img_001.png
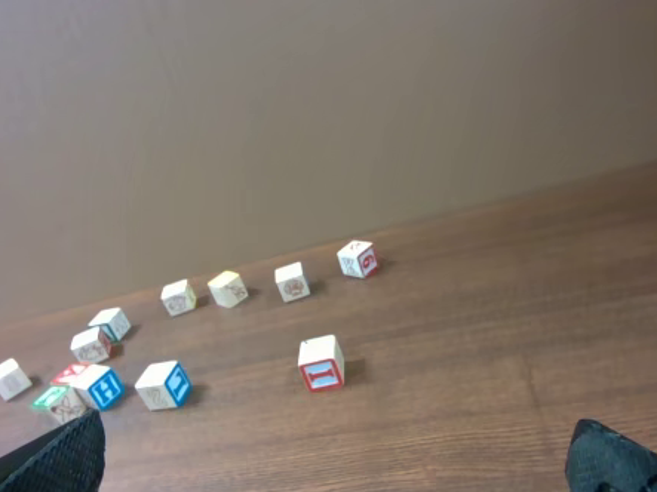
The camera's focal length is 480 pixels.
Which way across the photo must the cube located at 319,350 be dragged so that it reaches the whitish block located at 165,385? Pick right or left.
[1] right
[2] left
[2]
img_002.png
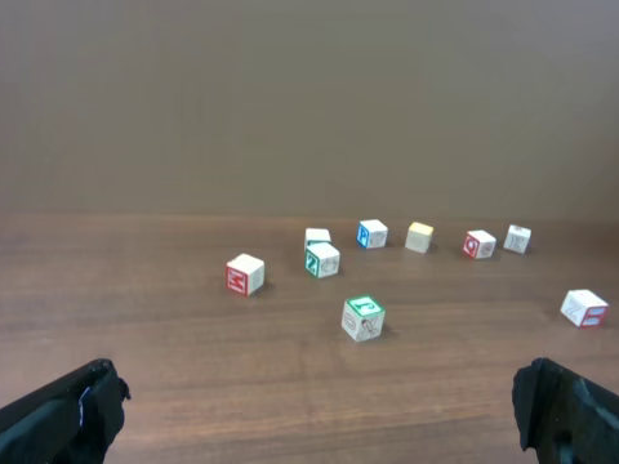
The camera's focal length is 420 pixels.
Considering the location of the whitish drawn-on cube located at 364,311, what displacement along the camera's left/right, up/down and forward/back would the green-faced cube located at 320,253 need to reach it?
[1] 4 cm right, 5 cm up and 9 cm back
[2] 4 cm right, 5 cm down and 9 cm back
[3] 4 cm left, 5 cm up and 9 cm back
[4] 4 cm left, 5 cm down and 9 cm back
[2]
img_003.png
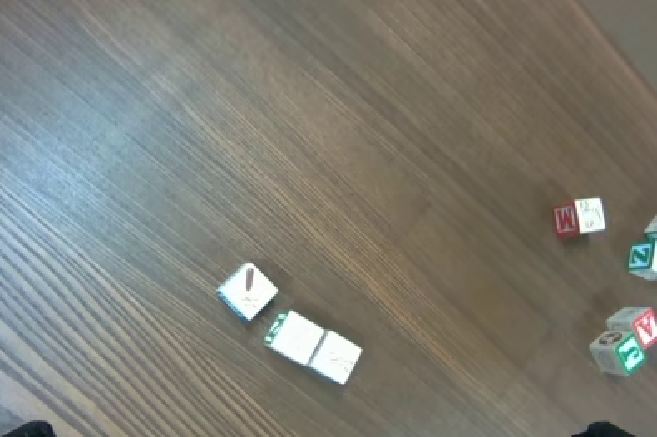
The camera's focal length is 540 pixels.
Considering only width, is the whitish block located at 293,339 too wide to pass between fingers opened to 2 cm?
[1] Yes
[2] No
[1]
